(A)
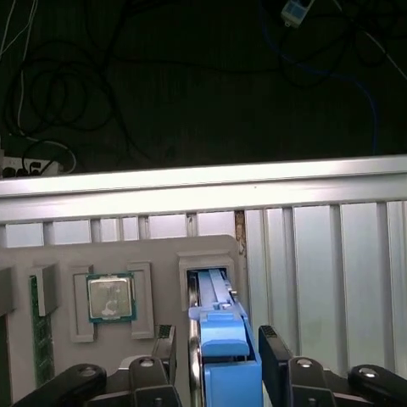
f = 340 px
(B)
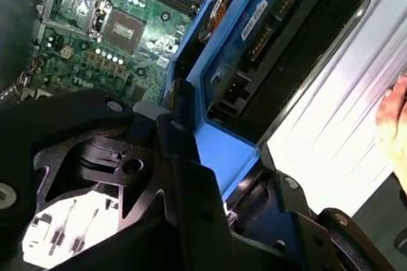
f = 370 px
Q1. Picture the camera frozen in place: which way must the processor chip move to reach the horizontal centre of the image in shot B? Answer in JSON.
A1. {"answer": "right"}

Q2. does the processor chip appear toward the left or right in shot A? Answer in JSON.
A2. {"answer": "left"}

